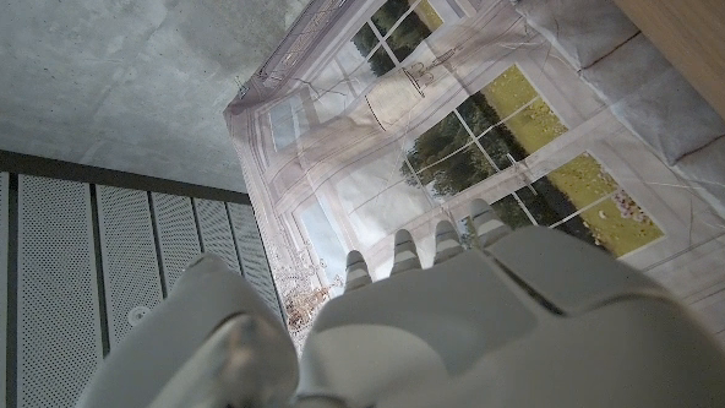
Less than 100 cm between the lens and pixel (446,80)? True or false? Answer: true
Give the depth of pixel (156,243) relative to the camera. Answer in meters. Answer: about 1.175 m
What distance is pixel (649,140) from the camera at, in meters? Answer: about 0.411 m
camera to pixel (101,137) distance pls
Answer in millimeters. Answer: about 1031 mm
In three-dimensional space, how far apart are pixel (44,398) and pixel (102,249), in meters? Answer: about 0.440 m
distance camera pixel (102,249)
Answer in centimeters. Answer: about 101.8 cm
